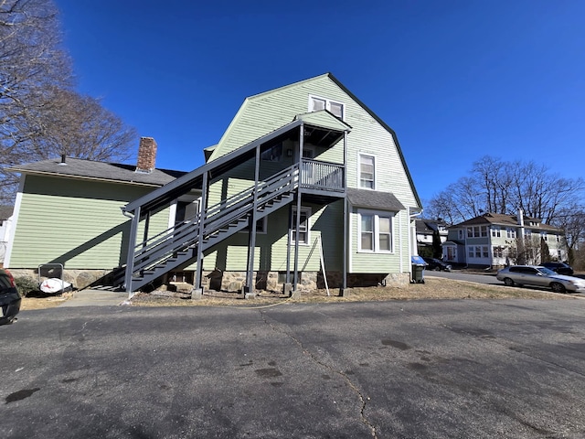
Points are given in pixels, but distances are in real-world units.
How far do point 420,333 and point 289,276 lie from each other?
611 cm

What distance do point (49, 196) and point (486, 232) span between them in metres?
50.1

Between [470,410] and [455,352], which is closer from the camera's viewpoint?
[470,410]

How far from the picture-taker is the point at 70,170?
35.6 ft

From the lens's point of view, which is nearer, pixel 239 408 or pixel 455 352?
pixel 239 408

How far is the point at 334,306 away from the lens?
9.24 metres

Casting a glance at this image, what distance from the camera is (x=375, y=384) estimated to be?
3.75 m

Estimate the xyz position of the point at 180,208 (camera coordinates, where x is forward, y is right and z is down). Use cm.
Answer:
(1225, -505, -52)

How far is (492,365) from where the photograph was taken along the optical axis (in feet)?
15.4

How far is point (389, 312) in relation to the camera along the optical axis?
28.5 feet

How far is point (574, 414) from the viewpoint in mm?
3215

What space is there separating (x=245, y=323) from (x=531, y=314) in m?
10.0

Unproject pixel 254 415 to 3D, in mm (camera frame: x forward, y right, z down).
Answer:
(2908, -406, 2099)

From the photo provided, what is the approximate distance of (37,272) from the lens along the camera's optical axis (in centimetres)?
1027

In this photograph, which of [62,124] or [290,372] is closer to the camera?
[290,372]

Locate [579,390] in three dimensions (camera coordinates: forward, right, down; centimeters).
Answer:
(388, 411, 245)

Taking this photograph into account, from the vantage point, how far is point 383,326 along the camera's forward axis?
22.9ft

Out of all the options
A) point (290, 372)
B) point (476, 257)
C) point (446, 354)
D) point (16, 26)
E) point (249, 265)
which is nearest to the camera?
point (290, 372)

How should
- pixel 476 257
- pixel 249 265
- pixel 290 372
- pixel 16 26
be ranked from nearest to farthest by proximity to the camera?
1. pixel 290 372
2. pixel 249 265
3. pixel 16 26
4. pixel 476 257

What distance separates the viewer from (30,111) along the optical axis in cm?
1546

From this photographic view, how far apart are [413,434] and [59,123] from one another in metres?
22.7

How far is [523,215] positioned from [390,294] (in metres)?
52.1

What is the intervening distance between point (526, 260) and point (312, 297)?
35593mm
